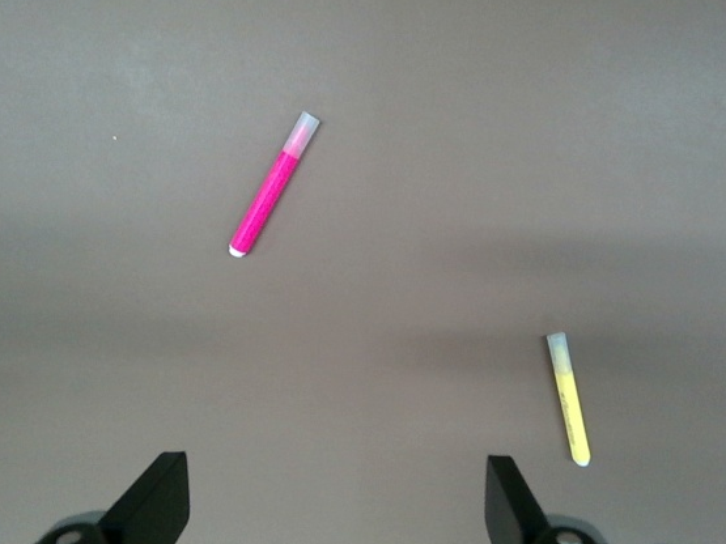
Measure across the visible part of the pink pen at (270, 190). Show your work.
True span ≈ 13.1 cm
Edge pixels: (235, 255), (312, 115)
Span in pixels = sqrt((312 - 235)^2 + (255 - 115)^2) = 160 px
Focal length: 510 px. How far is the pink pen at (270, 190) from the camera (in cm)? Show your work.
Distance from the camera = focal length * true span / span in pixels = 510 * 13.1 / 160 = 41.8 cm
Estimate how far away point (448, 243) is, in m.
0.431
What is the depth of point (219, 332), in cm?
45.5
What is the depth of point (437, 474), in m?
0.485
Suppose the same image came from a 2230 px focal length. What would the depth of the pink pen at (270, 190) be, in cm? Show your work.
Distance from the camera = focal length * true span / span in pixels = 2230 * 13.1 / 160 = 182.6 cm
